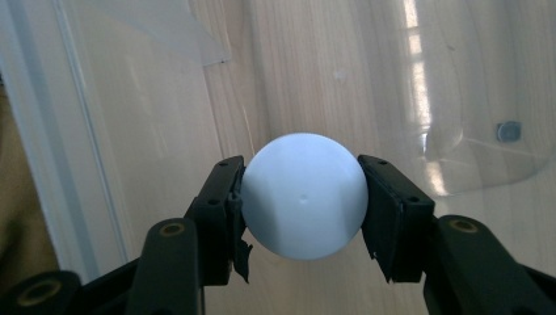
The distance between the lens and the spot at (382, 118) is 5.7 in.
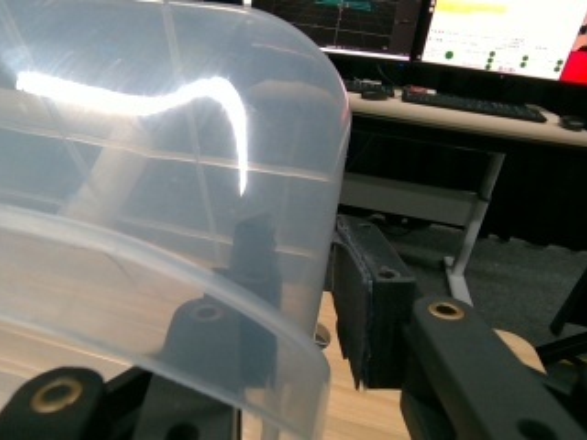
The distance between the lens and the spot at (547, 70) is 56.9 in.
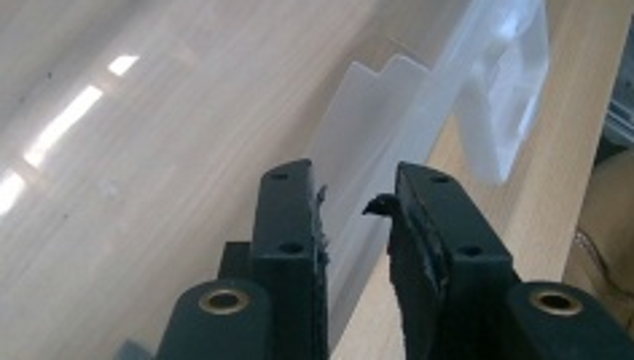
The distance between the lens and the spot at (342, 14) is 11.1 in.
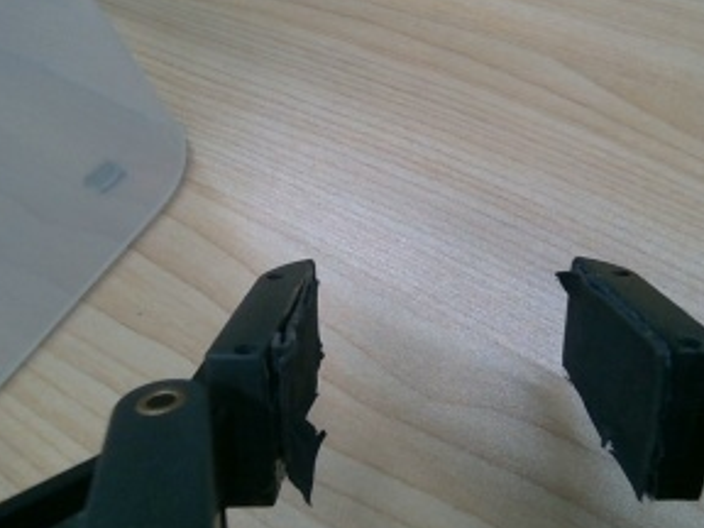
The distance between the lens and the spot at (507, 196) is 5.6 in.
